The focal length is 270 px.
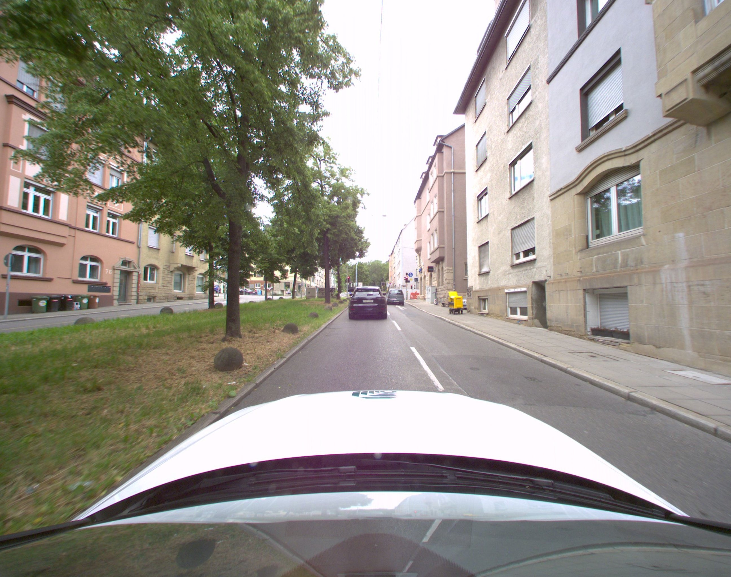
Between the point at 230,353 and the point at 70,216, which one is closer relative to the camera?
the point at 230,353

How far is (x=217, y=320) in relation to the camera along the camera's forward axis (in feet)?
31.4

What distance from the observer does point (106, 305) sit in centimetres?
1892

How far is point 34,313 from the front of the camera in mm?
14598

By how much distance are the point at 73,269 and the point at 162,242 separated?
25.7ft

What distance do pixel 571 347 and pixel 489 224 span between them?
9.40 m

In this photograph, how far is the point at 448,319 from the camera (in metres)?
14.1

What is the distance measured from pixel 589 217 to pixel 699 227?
3223 mm

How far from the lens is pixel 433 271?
1125 inches

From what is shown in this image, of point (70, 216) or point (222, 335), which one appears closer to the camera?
point (222, 335)

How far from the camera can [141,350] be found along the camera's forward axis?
5283 mm

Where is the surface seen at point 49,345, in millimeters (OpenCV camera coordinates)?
(-6479, 1162, 5512)

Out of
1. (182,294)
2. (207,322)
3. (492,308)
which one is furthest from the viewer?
(182,294)

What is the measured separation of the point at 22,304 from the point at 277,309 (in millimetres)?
13832

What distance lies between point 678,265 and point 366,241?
85.5 feet

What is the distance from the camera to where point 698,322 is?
5.35 meters

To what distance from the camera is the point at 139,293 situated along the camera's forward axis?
21730mm

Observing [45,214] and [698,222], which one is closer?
[698,222]

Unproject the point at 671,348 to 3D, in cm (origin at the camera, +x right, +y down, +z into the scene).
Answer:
(642, 129, 583)

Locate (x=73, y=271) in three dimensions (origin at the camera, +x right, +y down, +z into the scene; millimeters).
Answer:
(-18416, -930, 16963)

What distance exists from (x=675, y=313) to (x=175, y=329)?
12.0m

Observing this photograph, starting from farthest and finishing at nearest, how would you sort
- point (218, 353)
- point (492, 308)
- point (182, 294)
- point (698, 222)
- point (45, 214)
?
point (182, 294) > point (45, 214) > point (492, 308) > point (698, 222) > point (218, 353)

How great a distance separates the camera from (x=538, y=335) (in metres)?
8.96
